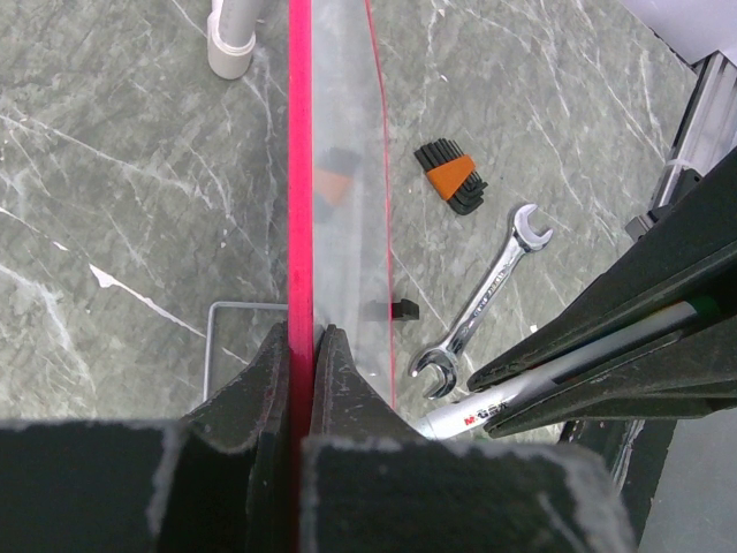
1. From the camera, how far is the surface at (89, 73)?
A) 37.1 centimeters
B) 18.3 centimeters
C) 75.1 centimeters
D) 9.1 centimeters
A)
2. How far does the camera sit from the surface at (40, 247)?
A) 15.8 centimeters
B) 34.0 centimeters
B)
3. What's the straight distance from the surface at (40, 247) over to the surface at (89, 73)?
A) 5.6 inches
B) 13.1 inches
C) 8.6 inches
A)
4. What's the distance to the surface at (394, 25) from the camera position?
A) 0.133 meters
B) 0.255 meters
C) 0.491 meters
C)
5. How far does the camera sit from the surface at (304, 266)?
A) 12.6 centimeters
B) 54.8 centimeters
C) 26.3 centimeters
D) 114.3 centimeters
A)
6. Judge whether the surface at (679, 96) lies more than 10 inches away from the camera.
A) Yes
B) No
A)
